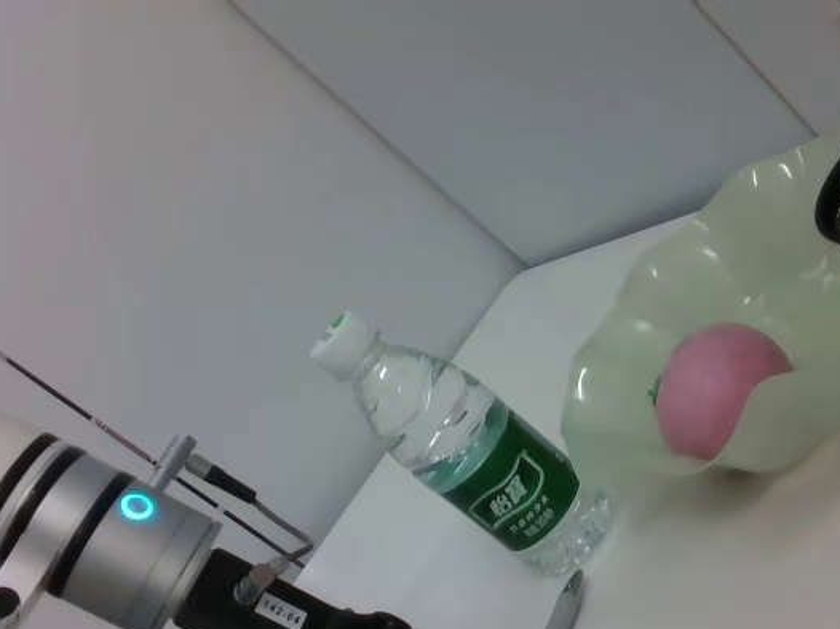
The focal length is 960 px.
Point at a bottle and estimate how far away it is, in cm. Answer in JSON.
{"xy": [447, 430], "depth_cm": 48.1}
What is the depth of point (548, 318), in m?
0.818
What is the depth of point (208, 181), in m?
0.868
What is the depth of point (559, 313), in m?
0.799
